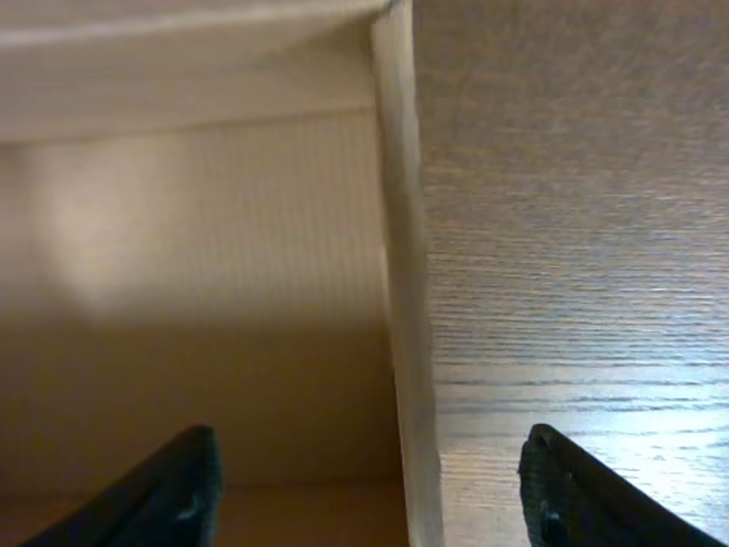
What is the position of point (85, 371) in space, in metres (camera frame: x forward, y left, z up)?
(0.185, 0.104, -0.037)

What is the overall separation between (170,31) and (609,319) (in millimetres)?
174

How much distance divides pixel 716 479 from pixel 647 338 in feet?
0.217

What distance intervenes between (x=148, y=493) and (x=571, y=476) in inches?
2.39

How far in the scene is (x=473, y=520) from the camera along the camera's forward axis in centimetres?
19.2

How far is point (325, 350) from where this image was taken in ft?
0.583

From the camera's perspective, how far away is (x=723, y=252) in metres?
0.162

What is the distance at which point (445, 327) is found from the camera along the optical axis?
0.173m

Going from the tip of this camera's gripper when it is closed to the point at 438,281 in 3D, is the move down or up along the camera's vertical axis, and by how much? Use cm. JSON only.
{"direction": "up", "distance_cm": 3.1}

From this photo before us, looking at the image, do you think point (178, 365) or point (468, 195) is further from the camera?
point (178, 365)

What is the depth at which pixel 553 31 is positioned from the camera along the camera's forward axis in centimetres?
14.9

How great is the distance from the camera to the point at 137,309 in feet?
0.586

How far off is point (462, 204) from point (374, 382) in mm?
71

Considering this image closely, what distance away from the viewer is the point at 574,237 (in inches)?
6.44

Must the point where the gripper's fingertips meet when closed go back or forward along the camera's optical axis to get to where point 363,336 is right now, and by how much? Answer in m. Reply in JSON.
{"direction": "forward", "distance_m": 0.081}

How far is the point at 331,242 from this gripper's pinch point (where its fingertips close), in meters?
0.087

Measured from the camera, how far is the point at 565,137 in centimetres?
15.6

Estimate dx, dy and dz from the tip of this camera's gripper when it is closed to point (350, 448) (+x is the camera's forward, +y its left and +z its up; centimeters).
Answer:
(9.0, 0.7, -3.2)

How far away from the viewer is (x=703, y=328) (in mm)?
168

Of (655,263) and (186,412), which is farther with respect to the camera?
(186,412)

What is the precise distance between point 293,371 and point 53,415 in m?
0.095

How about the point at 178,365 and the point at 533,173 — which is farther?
the point at 178,365

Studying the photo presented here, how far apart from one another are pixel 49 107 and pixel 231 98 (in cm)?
6.1

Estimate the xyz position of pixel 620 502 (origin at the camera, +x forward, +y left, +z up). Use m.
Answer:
(0.063, -0.033, -0.030)

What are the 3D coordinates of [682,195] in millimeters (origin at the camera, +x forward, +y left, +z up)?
(158, -105, 26)
